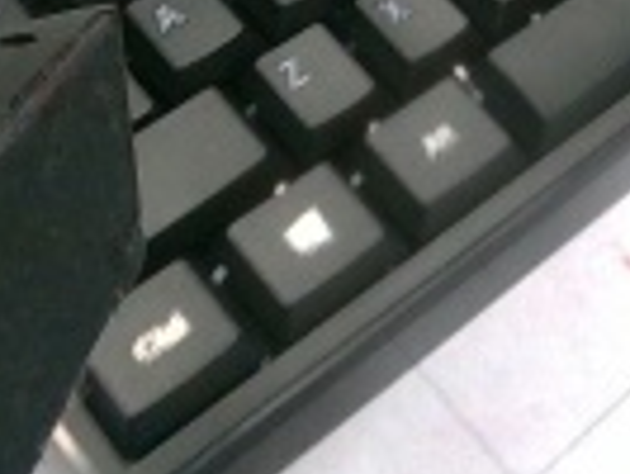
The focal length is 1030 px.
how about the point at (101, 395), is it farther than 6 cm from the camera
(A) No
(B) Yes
(B)
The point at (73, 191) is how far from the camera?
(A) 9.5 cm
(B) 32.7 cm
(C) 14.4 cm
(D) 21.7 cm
(A)
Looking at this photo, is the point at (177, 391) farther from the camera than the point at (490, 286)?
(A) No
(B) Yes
(A)
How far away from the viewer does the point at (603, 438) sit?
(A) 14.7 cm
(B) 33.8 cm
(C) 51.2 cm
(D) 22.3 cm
(A)
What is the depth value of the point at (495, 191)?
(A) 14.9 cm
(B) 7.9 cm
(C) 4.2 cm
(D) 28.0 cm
(A)
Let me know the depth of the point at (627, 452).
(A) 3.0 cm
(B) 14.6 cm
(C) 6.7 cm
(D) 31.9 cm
(B)
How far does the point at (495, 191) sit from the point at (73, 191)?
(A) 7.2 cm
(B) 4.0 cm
(A)
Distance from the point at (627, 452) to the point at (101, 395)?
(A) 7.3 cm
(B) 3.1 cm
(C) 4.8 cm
(A)
